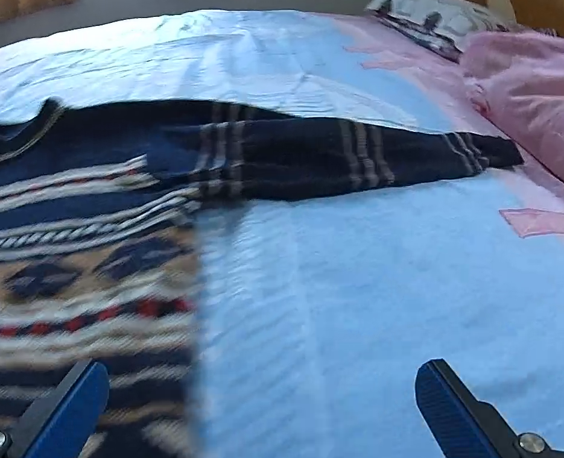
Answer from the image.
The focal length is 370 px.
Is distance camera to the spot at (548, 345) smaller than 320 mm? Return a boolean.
true
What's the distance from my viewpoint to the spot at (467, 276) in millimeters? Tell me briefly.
246 mm.
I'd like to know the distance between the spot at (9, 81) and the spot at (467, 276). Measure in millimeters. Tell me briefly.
Looks like 918 mm.
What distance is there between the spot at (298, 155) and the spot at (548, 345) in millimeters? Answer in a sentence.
They're about 264 mm apart.
